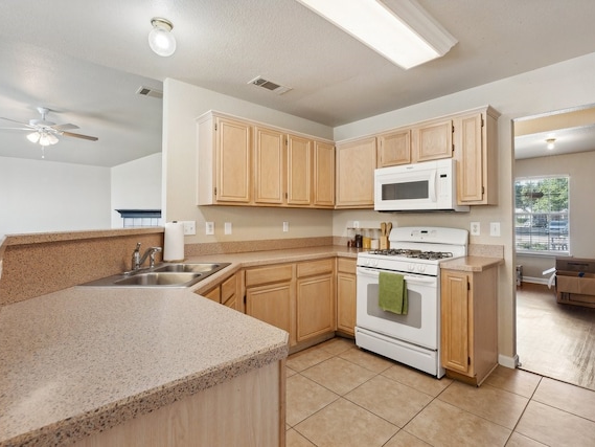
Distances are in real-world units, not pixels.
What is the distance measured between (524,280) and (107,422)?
7.19 m

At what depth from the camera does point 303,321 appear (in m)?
2.86

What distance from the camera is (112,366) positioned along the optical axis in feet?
2.30

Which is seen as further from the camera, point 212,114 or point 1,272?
point 212,114

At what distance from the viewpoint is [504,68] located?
242 centimetres

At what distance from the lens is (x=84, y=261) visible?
65.5 inches

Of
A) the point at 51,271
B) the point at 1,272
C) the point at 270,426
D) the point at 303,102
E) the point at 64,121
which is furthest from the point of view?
the point at 64,121

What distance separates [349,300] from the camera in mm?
3002

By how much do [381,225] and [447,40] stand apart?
1.85 meters

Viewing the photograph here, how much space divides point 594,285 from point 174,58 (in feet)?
18.6

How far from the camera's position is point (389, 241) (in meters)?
3.24

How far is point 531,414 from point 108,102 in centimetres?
458

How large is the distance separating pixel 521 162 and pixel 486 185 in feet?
14.6

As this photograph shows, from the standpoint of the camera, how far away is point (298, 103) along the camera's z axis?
3.19 m

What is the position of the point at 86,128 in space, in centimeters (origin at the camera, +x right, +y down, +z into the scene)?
(-295, -134, 443)

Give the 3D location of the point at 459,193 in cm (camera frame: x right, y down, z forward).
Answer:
(138, -26, 256)

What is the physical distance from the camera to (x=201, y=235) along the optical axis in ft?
9.43

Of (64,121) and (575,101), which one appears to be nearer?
(575,101)

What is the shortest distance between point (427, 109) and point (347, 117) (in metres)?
0.91

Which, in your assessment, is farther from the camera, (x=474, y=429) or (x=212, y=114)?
(x=212, y=114)

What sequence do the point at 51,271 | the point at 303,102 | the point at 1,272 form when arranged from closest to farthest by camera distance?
the point at 1,272 < the point at 51,271 < the point at 303,102

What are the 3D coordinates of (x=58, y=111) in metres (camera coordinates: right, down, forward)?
(-2.85, -1.34, 3.79)

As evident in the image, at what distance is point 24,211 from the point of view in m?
6.46
